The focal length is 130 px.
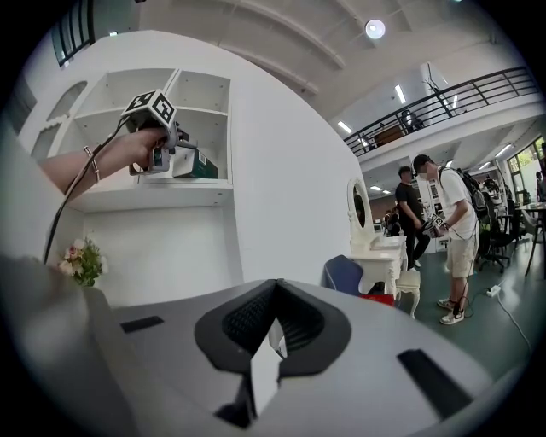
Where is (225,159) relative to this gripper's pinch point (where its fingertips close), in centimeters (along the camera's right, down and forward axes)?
(-16.8, -26.1, 31.3)

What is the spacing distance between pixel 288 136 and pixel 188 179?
2.916 ft

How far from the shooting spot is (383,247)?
1.04m

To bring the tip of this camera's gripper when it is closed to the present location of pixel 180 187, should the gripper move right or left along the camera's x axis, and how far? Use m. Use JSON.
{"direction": "left", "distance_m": 0.261}

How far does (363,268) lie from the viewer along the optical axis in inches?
39.49

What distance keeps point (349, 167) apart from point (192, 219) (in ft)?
5.96

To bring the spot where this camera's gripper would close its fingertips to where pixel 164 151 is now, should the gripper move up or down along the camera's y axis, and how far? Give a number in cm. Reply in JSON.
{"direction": "up", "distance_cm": 19.5}

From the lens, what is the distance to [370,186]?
5.24m

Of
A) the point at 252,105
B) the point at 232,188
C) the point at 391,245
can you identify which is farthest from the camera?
the point at 391,245

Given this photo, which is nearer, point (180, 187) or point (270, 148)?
point (180, 187)

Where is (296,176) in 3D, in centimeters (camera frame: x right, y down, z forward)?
(15.5, -30.1, 90.4)

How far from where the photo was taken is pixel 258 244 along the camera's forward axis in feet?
2.21

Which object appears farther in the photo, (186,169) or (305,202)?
(305,202)

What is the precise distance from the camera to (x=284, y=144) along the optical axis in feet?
2.92

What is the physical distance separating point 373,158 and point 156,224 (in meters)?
4.52

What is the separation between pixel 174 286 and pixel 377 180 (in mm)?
6560

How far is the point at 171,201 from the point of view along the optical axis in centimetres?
40.0

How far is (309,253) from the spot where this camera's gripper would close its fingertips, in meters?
0.82

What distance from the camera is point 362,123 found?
12.829 feet

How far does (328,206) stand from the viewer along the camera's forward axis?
1.08 metres

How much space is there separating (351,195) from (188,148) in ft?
4.94

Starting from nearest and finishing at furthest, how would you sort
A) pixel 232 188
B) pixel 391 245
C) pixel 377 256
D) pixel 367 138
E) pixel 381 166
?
pixel 232 188, pixel 377 256, pixel 391 245, pixel 381 166, pixel 367 138

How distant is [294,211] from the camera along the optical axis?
2.771 feet

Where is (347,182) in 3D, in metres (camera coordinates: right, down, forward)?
(0.865, -0.424, 1.398)

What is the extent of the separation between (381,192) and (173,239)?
846.4 centimetres

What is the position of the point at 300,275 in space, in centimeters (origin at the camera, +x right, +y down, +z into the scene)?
(16.9, 37.9, 80.2)
